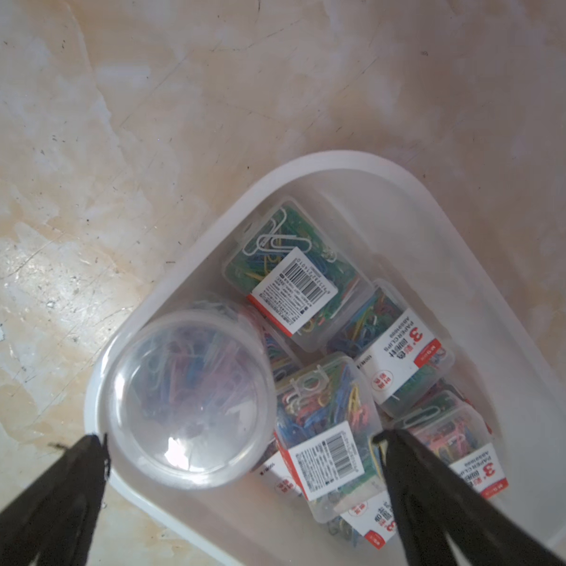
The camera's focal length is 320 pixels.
**Question:** If only the left half of the picture were kept, would the round tub at pixel (188, 393) be cropped out?
**Answer:** No

**Question:** Would turning the camera right swing it toward or away from the round tub at pixel (188, 393)?
**Answer:** Away from

**Question:** If the gripper is at the image centre, which way, right or left, must it move in the image to reach the storage box at pixel (423, 230)?
**Answer:** Right

